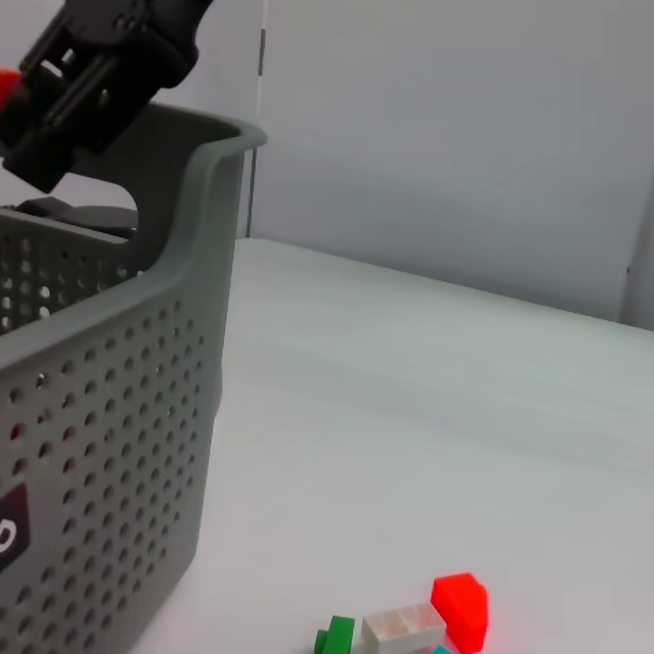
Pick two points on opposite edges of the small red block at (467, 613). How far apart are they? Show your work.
Real size ~ 2.1 cm
Opposite edges: (439, 615), (487, 612)
Apparent size = sqrt((487 - 439)**2 + (615 - 612)**2) = 48 px
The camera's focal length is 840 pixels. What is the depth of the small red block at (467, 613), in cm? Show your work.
Depth = focal length * real size / apparent size = 840 * 2.1 / 48 = 36.8 cm
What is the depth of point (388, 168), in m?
0.85
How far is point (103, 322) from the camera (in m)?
0.23
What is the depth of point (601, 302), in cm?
85.4
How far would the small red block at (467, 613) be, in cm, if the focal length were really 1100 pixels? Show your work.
Depth = focal length * real size / apparent size = 1100 * 2.1 / 48 = 48.1 cm
